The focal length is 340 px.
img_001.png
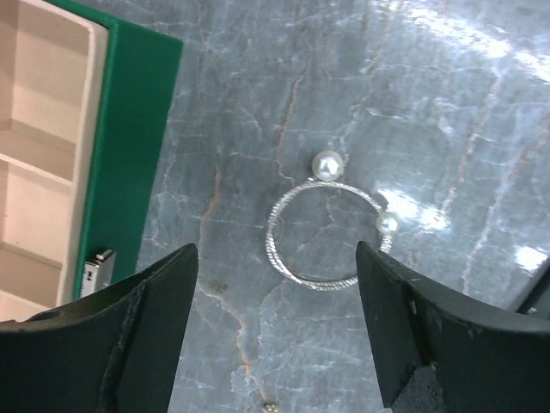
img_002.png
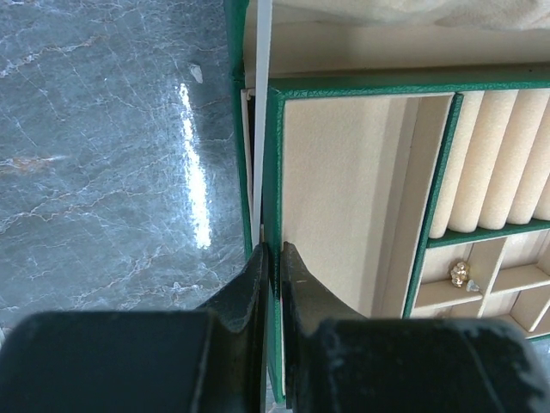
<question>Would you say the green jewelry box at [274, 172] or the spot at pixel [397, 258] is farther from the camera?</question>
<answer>The farther one is the spot at pixel [397, 258].</answer>
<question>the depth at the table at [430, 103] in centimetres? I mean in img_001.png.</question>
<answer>Around 16.2cm.</answer>
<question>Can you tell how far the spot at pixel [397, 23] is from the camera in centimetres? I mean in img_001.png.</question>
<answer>I'd estimate 15.3cm.</answer>
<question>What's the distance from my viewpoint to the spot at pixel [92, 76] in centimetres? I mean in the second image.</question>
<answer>About 18.4cm from the camera.</answer>
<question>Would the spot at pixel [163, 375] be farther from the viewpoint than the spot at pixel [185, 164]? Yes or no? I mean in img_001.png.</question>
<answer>no</answer>
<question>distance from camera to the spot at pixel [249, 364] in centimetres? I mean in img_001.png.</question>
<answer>Looks like 22.7cm.</answer>
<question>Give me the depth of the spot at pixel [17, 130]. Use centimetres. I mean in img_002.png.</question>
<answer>I'd say 18.9cm.</answer>
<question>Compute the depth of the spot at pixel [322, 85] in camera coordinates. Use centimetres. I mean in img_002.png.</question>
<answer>It's roughly 11.4cm from the lens.</answer>
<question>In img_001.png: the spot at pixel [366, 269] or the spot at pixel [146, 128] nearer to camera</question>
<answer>The spot at pixel [366, 269], by the look of it.</answer>
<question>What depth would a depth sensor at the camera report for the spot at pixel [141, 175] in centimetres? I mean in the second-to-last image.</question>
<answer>Estimated at 17.4cm.</answer>
